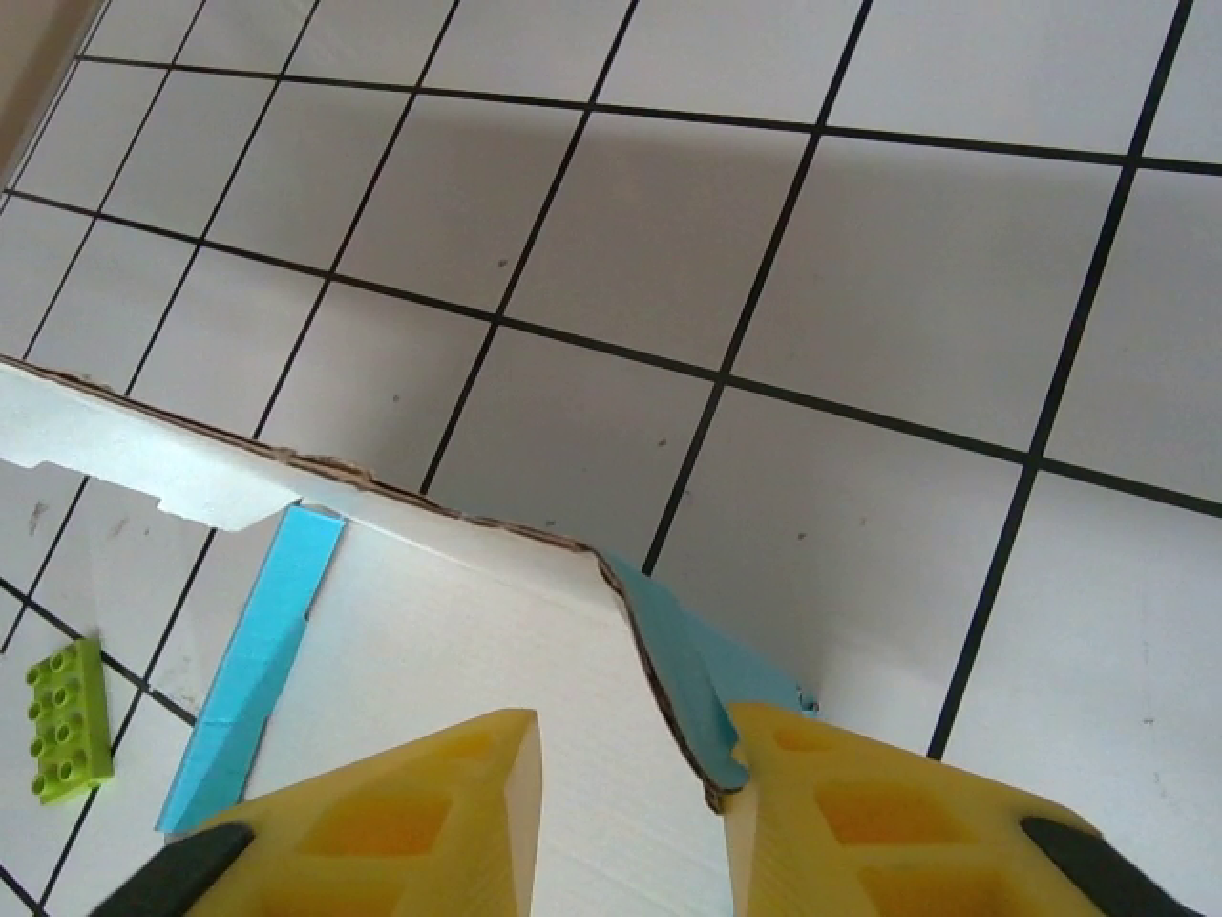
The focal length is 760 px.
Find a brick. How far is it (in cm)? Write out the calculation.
Pixel: (67, 715)
Endpoints: (65, 647), (72, 798)
Apparent size = sqrt((72 - 65)^2 + (798 - 647)^2) = 151 px
Actual size ≈ 6.5 cm
Depth = focal length * actual size / apparent size = 760 * 6.5 / 151 = 32.7 cm
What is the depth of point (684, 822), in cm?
23.0
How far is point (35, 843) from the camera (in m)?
0.328
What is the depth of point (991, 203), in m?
0.243
